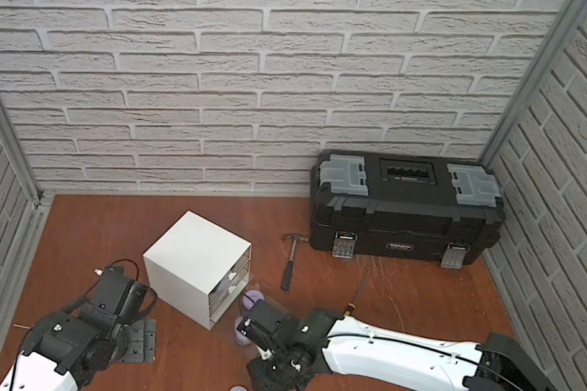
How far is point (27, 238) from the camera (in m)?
1.169
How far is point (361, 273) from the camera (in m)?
1.065
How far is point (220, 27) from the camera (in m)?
0.913
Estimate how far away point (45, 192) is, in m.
1.256
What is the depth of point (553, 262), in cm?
92.7
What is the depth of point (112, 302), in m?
0.572
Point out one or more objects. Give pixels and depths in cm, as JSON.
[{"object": "yellow black screwdriver", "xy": [366, 271], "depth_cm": 106.8}, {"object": "black plastic toolbox", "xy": [366, 202], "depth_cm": 98.0}, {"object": "steel claw hammer", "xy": [295, 238], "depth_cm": 112.0}]
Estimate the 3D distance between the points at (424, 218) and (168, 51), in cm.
65.9
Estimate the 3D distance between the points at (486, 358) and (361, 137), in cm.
74.3
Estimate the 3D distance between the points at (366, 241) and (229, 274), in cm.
34.5
